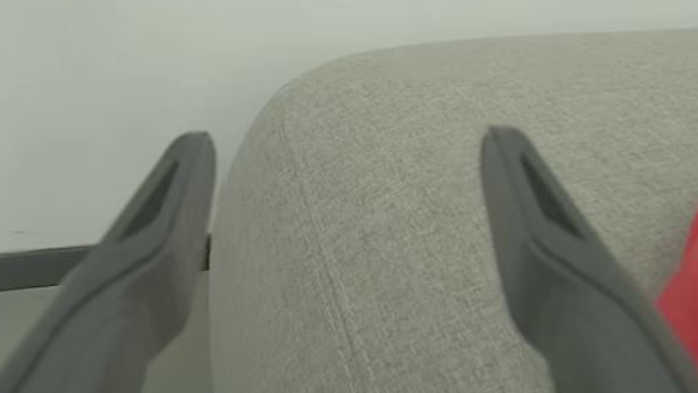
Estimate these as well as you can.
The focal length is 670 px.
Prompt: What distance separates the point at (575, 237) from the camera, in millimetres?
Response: about 88 mm

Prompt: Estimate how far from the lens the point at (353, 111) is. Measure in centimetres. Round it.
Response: about 33 cm

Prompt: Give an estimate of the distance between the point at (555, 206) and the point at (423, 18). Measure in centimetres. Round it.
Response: about 53 cm

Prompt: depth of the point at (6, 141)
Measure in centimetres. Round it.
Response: about 58 cm

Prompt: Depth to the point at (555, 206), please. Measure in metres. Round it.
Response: about 0.09 m

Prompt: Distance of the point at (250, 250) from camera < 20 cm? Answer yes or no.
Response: no

